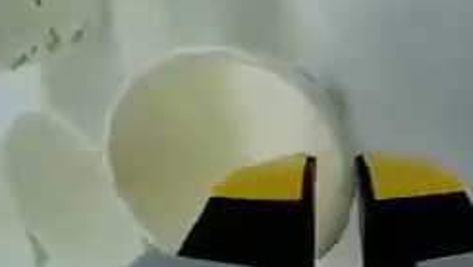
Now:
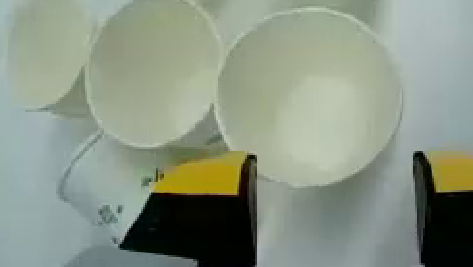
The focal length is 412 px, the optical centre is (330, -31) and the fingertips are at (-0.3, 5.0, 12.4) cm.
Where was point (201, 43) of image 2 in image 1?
[81, 160]
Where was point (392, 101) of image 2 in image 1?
[313, 104]
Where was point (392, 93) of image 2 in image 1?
[308, 99]
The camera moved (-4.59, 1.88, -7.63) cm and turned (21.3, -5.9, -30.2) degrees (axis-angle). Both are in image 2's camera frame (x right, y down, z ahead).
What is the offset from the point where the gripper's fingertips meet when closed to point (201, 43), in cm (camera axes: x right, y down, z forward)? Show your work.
Same point in image 1: (81, 160)
Lens distortion: too large to triangulate
Depth ~ 18.1 cm
Right of the camera ~ -5.9 cm
Down from the camera ~ 3.4 cm
Offset = (right, down, depth) - fingertips = (-5.9, 3.4, 18.1) - (-0.3, 5.0, 12.4) = (-5.6, -1.6, 5.7) cm
Between the fingers? no
